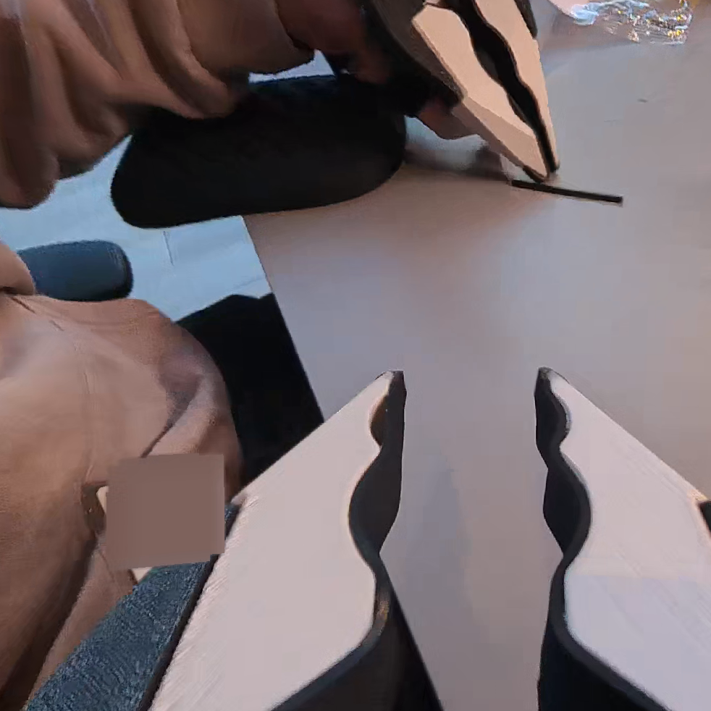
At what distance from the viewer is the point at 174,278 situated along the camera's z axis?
155.9cm

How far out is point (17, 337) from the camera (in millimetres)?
290

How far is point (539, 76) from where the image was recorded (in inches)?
12.79

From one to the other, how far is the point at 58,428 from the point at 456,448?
0.490 feet

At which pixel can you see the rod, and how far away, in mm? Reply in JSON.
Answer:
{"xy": [572, 192], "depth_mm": 326}

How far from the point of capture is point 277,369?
1.087ft

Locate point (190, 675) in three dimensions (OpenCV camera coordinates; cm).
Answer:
(-1.8, 3.8, 6.8)

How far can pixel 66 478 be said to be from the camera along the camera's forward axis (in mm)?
236

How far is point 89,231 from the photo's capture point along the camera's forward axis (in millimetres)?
1780

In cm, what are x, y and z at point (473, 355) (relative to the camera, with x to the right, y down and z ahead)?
(5.7, 0.2, 26.5)

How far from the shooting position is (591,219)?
12.09 inches

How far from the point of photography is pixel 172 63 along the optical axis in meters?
0.389
